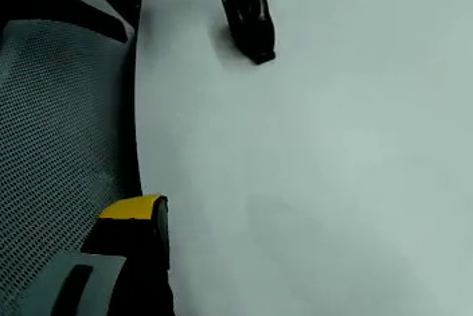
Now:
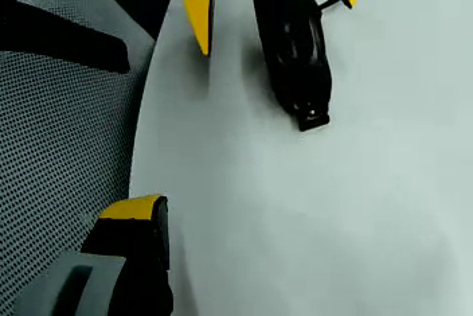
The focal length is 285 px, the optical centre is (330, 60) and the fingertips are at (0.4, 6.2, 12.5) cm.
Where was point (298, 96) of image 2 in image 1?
[252, 44]
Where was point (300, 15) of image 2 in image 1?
out of view
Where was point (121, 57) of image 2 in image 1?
[122, 28]
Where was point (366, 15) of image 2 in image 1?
out of view
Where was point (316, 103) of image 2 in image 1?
[264, 45]
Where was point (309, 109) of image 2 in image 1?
[261, 52]
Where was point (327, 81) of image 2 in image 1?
[271, 33]
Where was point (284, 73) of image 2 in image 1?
[242, 29]
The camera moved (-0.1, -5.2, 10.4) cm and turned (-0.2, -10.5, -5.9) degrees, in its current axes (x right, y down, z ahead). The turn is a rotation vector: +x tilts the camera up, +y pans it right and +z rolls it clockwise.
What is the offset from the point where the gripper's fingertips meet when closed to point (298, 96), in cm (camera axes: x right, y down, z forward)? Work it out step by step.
Same point in image 1: (252, 44)
Lens distortion: small
Without the rotation = (252, 44) rotated by (0.2, 10.5, 5.9) degrees = (308, 38)
Disparity in y = 38 - 96 = -58 px
Pixels from centre = 38 - 60 = -22 px
Depth = (focal length × move down - pixels from centre × move ahead) / disparity = (285 × (-5.2) - (-22) × 10.4) / (-58) = (-1482 - (-228.8)) / (-58) = -1253.2 / (-58) = 21.6 cm
Right of the camera = (x - centre x) × depth / focal length = (298 - 330) × 21.6 / 285 = -2.4 cm
Down from the camera = (y - centre y) × depth / focal length = (96 - 60) × 21.6 / 285 = 2.7 cm
From the fingertips = (right, down, depth) - fingertips = (-2.4, 2.7, 21.6) - (0.4, 6.2, 12.5) = (-2.8, -3.5, 9.1) cm
Is that point where the fingertips would close? no
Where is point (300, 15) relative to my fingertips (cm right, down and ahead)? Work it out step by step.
Same point in image 1: out of view, so can't triangulate
Depth by eye ≈ 19.8 cm
Right of the camera = (x - centre x) × depth / focal length = (300 - 330) × 19.8 / 285 = -2.1 cm
Down from the camera = (y - centre y) × depth / focal length = (15 - 60) × 19.8 / 285 = -3.1 cm
From the fingertips = (right, down, depth) - fingertips = (-2.1, -3.1, 19.8) - (0.4, 6.2, 12.5) = (-2.5, -9.3, 7.3) cm
Is that point where the fingertips would close? no
